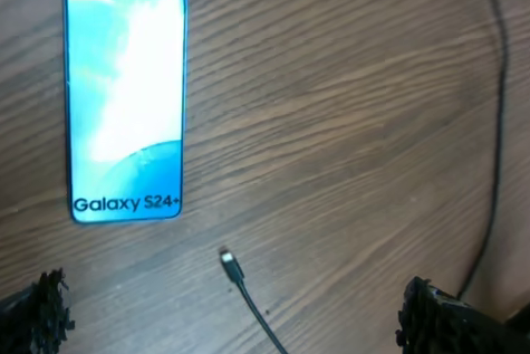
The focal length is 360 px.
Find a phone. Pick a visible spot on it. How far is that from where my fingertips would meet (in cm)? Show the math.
Where the fingertips would meet: at (233, 300), depth ≈ 9.5 cm
Phone: at (126, 13), depth ≈ 22.7 cm
Ahead = object depth - fingertip depth = 22.7 - 9.5 = 13.2 cm
Right of the fingertips ≈ -6.9 cm
Down from the fingertips ≈ -13.3 cm
Total distance = √(ahead² + right² + down²) = √(13.2² + (-6.9)² + (-13.3)²) = 20.0 cm
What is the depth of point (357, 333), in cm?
36.3
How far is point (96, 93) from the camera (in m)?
0.229
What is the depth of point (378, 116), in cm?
32.8
